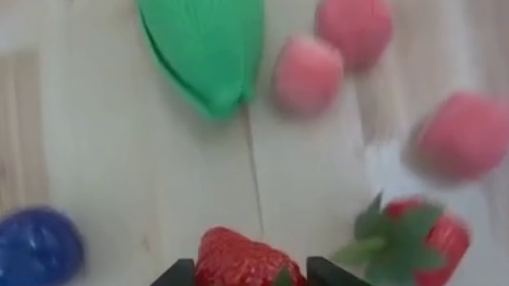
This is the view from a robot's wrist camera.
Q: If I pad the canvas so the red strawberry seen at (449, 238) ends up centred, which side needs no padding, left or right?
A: Left.
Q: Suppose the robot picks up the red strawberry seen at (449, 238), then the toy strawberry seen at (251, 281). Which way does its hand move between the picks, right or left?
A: Left.
